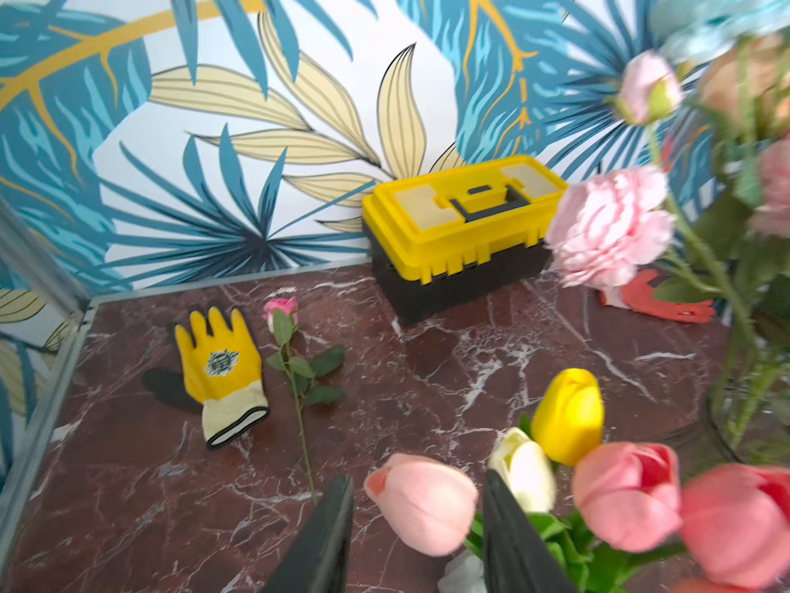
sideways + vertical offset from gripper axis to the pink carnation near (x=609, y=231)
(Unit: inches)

You'd move 4.2 inches right and 1.4 inches up.

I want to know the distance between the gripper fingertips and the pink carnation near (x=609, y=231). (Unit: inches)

My estimate: 6.4 inches.

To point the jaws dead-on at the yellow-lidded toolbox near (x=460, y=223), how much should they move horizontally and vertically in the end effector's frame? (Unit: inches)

Go 2.6 inches right and 1.7 inches down.

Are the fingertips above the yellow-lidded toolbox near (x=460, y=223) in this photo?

No.

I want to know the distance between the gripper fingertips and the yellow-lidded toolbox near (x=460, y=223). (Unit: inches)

My estimate: 16.7 inches.

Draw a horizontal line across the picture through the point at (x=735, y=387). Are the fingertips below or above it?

The fingertips appear below the point at (x=735, y=387) in the picture.

